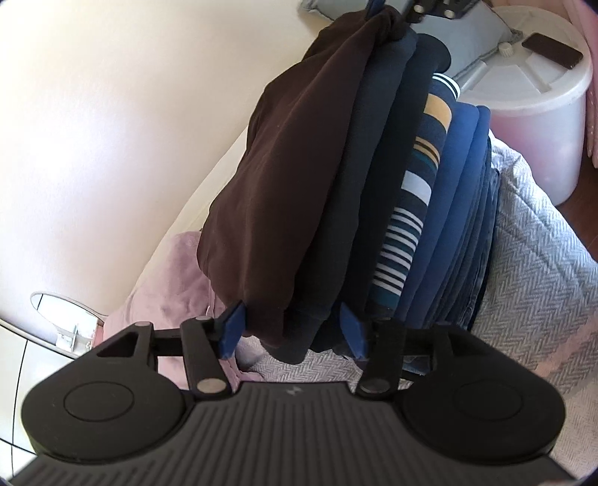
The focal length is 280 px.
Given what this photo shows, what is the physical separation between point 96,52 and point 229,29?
0.39 meters

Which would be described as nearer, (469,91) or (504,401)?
(504,401)

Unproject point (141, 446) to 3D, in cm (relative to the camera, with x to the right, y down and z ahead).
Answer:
(-3.0, 4.1, 3.7)

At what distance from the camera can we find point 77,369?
53 mm

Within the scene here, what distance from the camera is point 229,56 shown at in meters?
0.61

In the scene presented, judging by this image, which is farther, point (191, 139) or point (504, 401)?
point (191, 139)

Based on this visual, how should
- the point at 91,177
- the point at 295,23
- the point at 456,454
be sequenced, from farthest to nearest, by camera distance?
1. the point at 91,177
2. the point at 295,23
3. the point at 456,454

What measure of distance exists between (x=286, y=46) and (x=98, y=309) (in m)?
1.40

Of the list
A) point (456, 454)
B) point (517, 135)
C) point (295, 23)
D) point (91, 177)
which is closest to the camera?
point (456, 454)

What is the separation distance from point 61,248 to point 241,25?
1076mm

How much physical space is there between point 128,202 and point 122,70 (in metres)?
0.45

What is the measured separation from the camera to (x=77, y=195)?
765 millimetres

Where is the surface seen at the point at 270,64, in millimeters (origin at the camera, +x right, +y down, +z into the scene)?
(-66, -465, 645)

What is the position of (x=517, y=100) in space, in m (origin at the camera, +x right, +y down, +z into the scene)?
(0.457, -0.284, 0.384)

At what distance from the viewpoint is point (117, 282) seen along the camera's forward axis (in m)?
1.04

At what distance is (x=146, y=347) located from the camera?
0.07 metres

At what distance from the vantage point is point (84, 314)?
113.8cm

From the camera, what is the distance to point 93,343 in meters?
1.17

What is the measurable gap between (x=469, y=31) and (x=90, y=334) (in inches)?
81.17

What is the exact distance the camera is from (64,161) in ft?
2.21

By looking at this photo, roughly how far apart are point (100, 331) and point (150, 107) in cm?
119.9

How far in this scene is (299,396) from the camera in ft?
0.19

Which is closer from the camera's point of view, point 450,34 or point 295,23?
point 450,34
